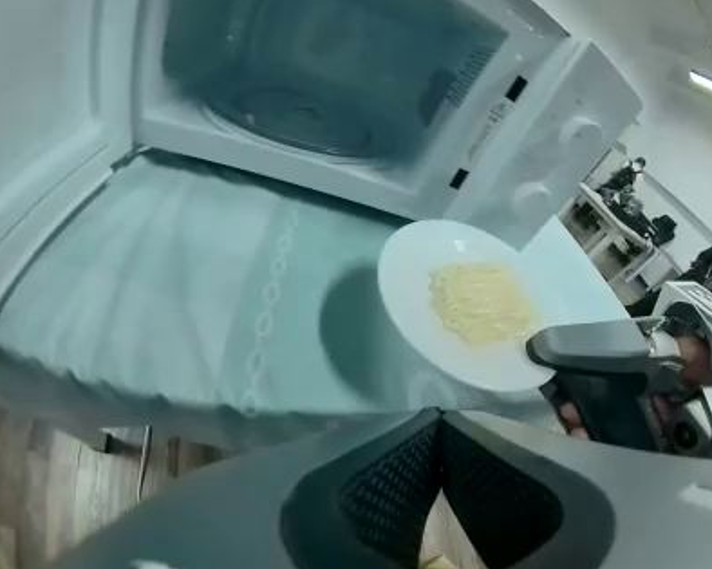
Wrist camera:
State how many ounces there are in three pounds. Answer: There are 48 ounces in three pounds.
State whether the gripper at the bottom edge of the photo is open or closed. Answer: The gripper is closed, with its tips together.
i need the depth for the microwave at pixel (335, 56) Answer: 33.8 cm
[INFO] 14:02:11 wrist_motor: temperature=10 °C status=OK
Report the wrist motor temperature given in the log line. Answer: The wrist motor temperature is 10 °C.
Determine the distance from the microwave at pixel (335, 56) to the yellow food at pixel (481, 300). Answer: 39.7 cm
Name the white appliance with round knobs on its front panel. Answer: A microwave
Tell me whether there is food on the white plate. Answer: Yes, there is.
